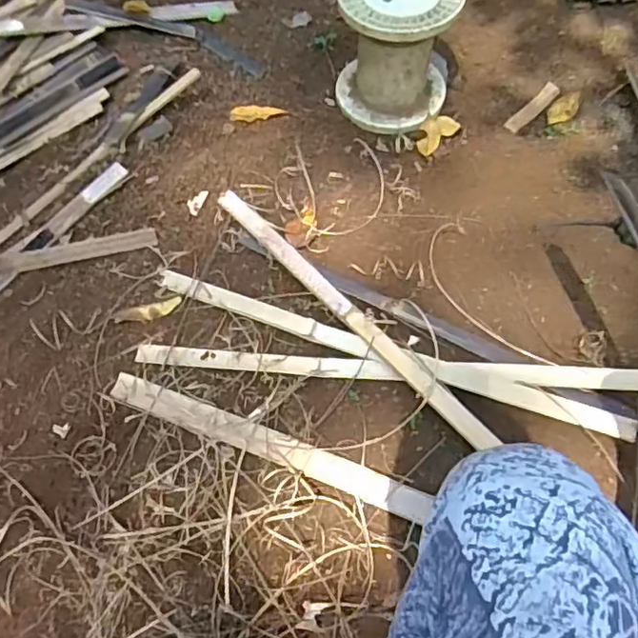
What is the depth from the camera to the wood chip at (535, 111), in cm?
106.1
